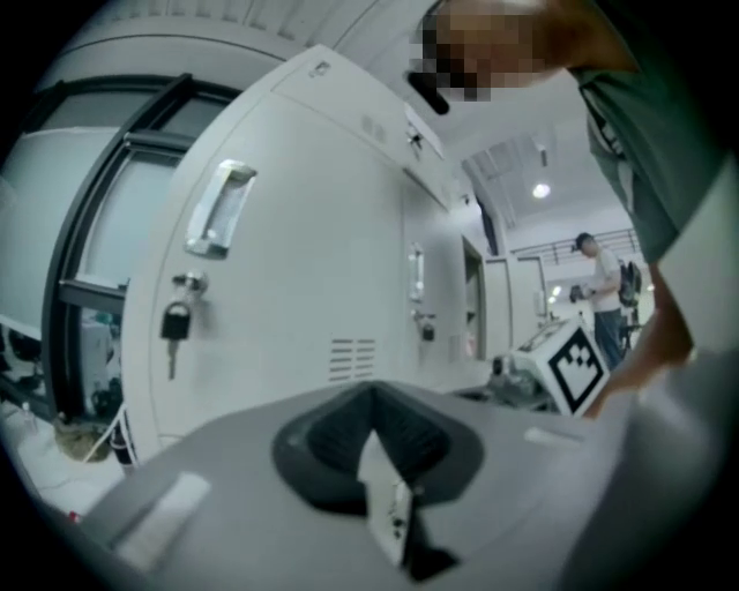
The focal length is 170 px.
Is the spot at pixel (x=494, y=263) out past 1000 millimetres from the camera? no
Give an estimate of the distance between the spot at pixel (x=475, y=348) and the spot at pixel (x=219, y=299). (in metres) 0.783 metres
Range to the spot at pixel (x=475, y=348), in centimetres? 62.9 centimetres
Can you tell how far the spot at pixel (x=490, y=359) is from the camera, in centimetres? 57.2 centimetres
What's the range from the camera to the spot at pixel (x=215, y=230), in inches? 4.7 inches
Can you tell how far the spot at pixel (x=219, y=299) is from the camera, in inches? 4.8 inches
